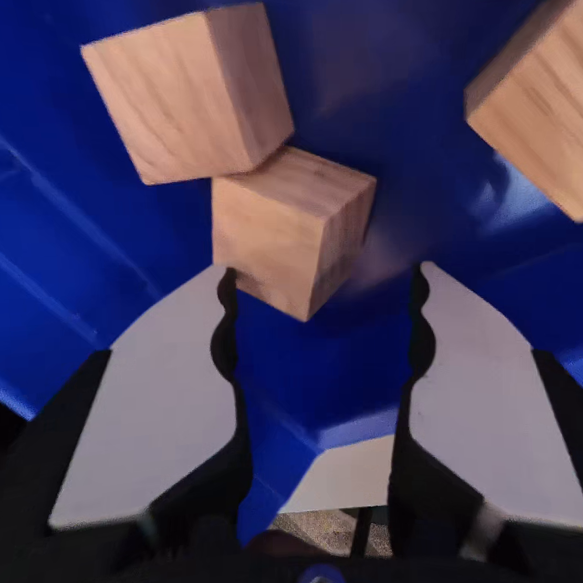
please estimate depth for pixel column 474, row 278
Tell me briefly.
I'd say 16.1 centimeters.
ok so pixel column 35, row 409 and pixel column 355, row 460, which one is further away from the camera in this shot
Tell me briefly.
It would be pixel column 355, row 460.
Work out how far pixel column 248, row 29 is from the camera's viewpoint. Tell me briefly.
Roughly 12.3 centimeters.
Of pixel column 491, row 162 and pixel column 335, row 424, which one is farther from the camera? Tell me briefly.
That would be pixel column 335, row 424.
Distance, pixel column 355, row 460 to pixel column 474, row 278? Tell me briefly.
Just about 15.3 centimeters.
